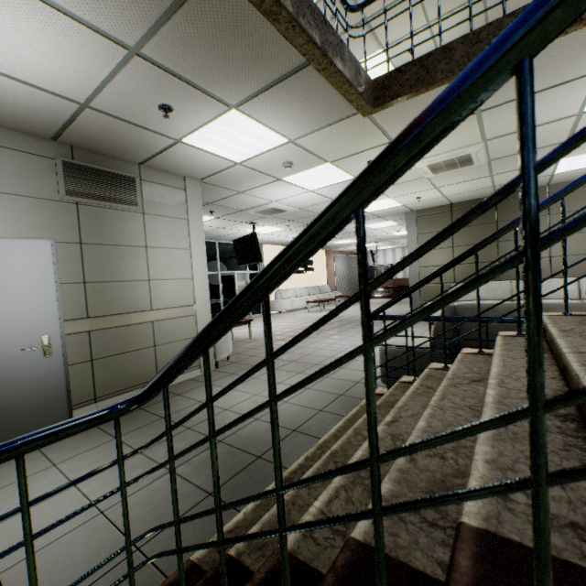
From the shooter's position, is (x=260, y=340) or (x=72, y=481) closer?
(x=72, y=481)

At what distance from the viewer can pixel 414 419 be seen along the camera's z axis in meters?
1.86

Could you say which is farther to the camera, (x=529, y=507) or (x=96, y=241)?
(x=96, y=241)

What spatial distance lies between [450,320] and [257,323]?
27.4 ft

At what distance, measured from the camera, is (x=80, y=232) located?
363 cm

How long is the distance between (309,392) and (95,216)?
3.58 metres

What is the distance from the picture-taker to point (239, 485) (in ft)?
7.00

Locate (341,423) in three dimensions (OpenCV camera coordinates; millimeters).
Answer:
(432, 1152, 2586)

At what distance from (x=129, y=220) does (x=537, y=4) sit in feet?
15.0

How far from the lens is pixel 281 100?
2.96m

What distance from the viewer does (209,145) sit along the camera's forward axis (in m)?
3.79

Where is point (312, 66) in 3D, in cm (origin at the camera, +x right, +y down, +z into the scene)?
(16, -186, 240)

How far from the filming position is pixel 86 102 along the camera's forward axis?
280cm

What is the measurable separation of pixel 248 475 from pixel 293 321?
8.39m

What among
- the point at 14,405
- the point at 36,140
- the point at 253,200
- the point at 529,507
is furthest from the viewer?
the point at 253,200

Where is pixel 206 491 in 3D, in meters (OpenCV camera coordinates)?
(-0.62, 1.42, 2.10)

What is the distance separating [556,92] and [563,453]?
4.04 meters

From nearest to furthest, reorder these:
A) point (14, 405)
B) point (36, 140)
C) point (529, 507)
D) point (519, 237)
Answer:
point (529, 507) < point (14, 405) < point (36, 140) < point (519, 237)

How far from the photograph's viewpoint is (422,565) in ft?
2.48

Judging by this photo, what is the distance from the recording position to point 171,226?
462 centimetres

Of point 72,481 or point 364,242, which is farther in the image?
point 72,481

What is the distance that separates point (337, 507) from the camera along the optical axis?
119cm

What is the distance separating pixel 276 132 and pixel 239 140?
1.64 ft
